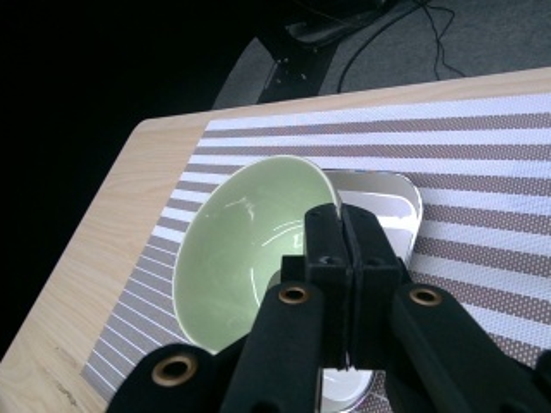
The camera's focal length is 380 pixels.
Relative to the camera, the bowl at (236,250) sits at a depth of 27.2 centimetres.
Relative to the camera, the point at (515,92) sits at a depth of 23.3 centimetres.
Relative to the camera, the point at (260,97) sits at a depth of 173.3 centimetres.
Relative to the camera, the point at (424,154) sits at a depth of 25.5 centimetres.
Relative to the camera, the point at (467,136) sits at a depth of 24.1 centimetres.
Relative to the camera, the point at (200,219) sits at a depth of 26.1 centimetres.
